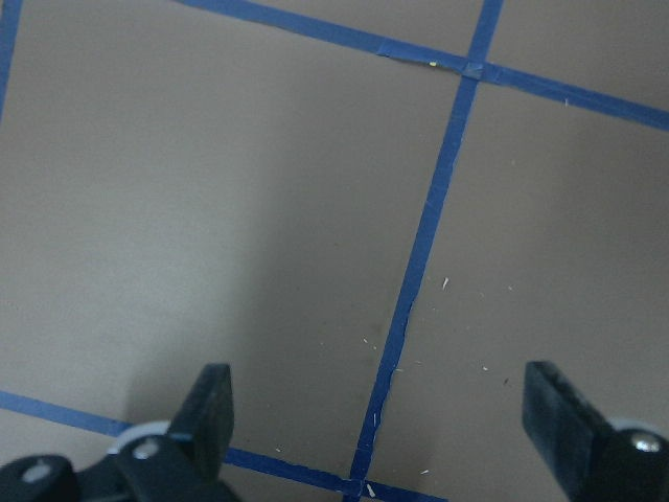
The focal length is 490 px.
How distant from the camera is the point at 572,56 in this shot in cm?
25.5

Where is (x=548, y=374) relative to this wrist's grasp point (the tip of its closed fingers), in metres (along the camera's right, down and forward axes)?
(0.043, -0.005, -0.029)

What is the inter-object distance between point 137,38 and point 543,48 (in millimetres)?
213

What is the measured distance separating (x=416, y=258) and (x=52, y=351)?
0.684ft

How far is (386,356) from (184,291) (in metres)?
0.116

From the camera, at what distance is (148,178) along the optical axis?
0.263 meters

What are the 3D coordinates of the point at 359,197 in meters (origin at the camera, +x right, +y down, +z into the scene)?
(0.009, -0.028, 0.263)

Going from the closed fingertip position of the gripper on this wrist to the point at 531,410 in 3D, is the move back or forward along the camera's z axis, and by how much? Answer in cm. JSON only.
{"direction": "back", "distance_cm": 2.2}

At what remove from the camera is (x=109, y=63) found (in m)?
0.258

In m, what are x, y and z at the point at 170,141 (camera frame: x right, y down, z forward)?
(-0.092, -0.058, 0.261)

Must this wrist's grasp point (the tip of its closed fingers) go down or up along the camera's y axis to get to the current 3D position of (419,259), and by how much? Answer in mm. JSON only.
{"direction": "up", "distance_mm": 33}

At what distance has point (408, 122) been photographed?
259 mm

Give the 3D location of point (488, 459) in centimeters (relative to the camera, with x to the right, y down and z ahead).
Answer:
(8.2, 11.8, 27.4)

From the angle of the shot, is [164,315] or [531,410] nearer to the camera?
[531,410]

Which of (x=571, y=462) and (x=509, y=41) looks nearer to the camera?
(x=571, y=462)

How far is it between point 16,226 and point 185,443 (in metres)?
0.221

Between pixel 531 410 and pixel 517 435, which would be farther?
pixel 517 435

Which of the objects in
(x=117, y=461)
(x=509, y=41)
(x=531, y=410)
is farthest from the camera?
(x=509, y=41)

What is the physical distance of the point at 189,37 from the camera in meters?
0.256

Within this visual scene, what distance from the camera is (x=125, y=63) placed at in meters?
0.258

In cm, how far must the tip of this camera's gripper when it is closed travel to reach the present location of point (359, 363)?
11.4

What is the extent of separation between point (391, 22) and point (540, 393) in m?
0.202

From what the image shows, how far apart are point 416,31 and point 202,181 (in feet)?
0.452

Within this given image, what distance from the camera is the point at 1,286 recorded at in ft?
0.882

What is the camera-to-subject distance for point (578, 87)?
0.841 feet

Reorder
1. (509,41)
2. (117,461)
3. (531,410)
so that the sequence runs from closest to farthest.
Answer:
(117,461) → (531,410) → (509,41)

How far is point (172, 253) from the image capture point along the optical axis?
0.266 m
